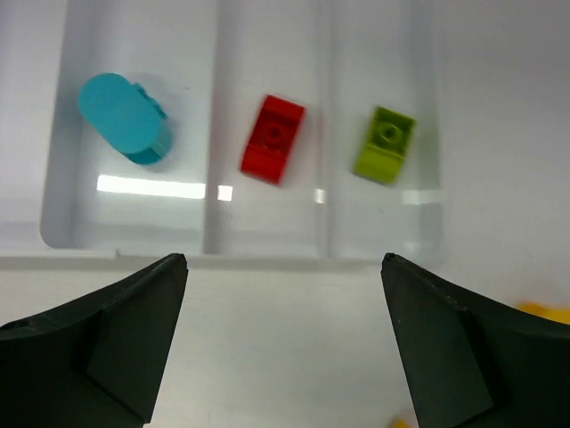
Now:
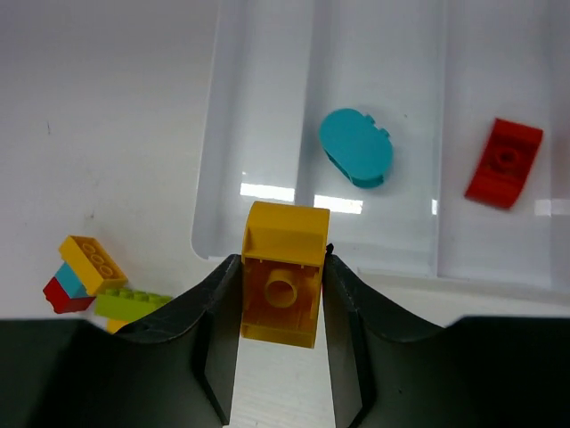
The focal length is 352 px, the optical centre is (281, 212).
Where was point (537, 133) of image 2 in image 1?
[299, 110]
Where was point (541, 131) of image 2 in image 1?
[302, 108]
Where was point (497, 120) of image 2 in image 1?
[267, 96]
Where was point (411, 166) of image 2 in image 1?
[190, 140]
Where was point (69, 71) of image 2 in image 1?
out of view
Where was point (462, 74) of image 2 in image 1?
[241, 49]
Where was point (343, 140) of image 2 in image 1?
[104, 108]
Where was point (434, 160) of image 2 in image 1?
[212, 135]
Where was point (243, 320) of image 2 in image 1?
moved
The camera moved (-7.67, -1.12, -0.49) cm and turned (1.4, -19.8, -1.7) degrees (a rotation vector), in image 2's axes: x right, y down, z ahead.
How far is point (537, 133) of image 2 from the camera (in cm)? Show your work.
Match in image 1: (299, 110)
Lens distortion: small
With the camera's turn undone = (299, 110) rotated by (-1.4, 19.8, 1.7) degrees = (431, 114)
Parallax in x = 431 − 537 = -106 px
Pixels from centre = 431 − 281 = 150 px
Depth = (focal length × move right − pixels from centre × move ahead) ÷ parallax = (352 × (-7.67) − 150 × (-0.49)) ÷ (-106) = (-2699.84 − (-73.5)) ÷ (-106) = -2626.34 ÷ (-106) = 24.8 cm
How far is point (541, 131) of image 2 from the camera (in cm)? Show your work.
Match in image 1: (302, 108)
Lens distortion: small
With the camera's turn undone = (302, 108) rotated by (-1.4, 19.8, 1.7) degrees = (435, 111)
Parallax in x = 435 − 541 = -106 px
Pixels from centre = 435 − 281 = 154 px
Depth = (focal length × move right − pixels from centre × move ahead) ÷ parallax = (352 × (-7.67) − 154 × (-0.49)) ÷ (-106) = (-2699.84 − (-75.46)) ÷ (-106) = -2624.38 ÷ (-106) = 24.8 cm
